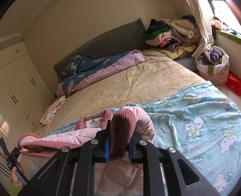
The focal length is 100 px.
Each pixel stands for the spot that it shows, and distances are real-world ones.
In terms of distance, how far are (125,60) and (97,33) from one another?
3.969 feet

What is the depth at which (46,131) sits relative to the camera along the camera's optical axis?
72.9cm

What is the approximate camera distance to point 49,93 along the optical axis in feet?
7.530

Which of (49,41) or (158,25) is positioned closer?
(158,25)

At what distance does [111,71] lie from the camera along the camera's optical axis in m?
1.093

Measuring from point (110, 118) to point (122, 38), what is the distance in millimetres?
1627

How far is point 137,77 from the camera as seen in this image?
0.782 metres

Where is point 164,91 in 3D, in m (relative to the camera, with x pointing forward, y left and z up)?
(0.505, -0.248, 0.037)

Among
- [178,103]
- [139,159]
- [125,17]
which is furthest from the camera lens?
[125,17]

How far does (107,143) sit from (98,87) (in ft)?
3.210

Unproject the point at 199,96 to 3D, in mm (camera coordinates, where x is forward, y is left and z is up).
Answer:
(323, -356, 8)

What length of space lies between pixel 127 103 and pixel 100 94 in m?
0.317

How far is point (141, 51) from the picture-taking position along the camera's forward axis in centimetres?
154.9

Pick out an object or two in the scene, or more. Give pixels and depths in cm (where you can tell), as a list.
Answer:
- red box (235, 86)
- light blue cartoon-print sheet (197, 114): 28.8 cm

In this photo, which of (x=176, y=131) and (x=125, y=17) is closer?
(x=176, y=131)

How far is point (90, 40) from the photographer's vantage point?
5.473 feet

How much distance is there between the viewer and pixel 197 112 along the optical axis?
29.4 centimetres

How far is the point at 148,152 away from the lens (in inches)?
2.42
